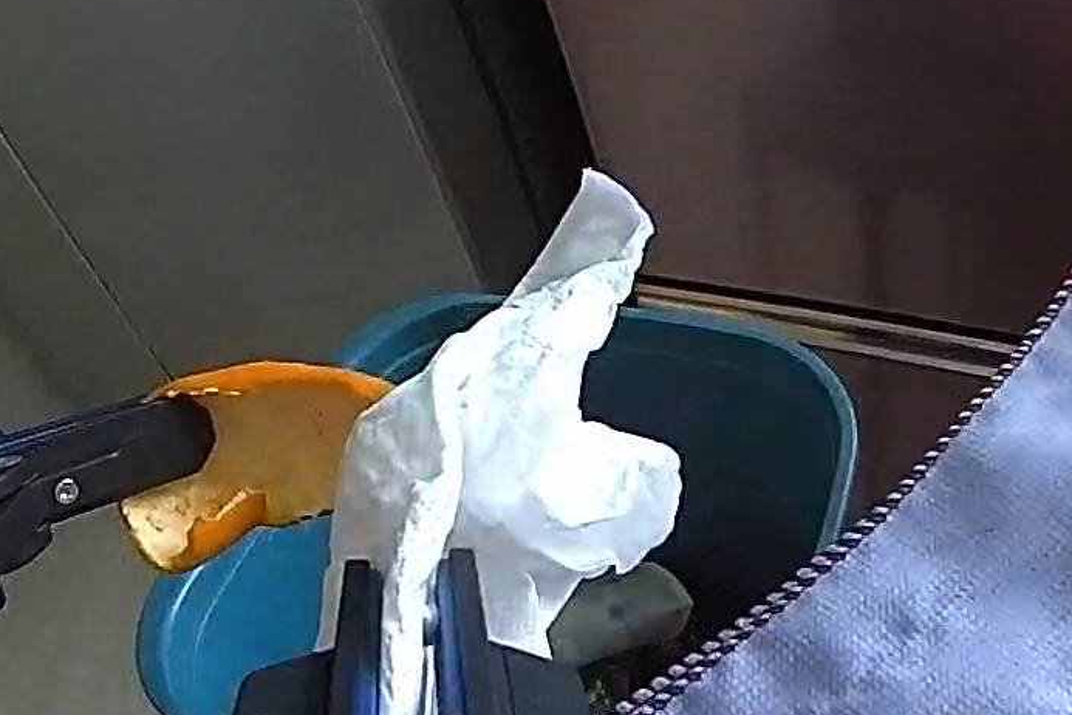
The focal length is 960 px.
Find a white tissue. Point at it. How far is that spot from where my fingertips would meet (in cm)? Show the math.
Where the fingertips would meet: pixel (405, 620), depth ≈ 12.9 cm
White tissue: pixel (481, 454), depth ≈ 13.4 cm
Forward = object depth - fingertip depth = 13.4 - 12.9 = 0.5 cm
Right of the fingertips ≈ 1.1 cm
Down from the fingertips ≈ -2.3 cm
Distance = √(forward² + right² + down²) = √(0.5² + 1.1² + (-2.3)²) = 2.6 cm
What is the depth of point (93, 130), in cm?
77.9
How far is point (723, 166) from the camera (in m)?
0.566
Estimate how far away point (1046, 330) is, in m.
0.181
